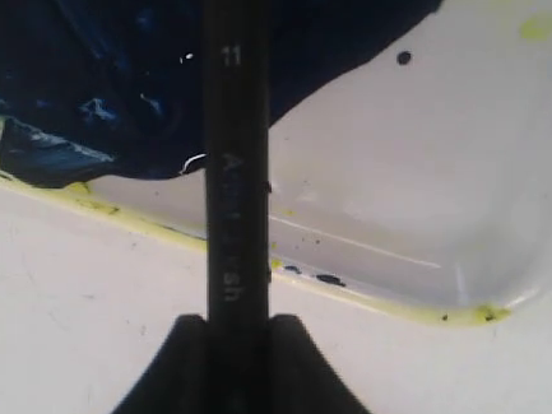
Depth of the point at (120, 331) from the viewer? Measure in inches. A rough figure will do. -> around 8 inches
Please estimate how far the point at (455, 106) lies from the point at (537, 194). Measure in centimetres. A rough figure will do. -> around 3 centimetres
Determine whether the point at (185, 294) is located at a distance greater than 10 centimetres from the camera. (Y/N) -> Y
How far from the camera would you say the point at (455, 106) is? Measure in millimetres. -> around 159 millimetres
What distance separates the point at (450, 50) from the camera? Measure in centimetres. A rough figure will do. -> around 16 centimetres
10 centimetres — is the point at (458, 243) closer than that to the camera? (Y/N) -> N
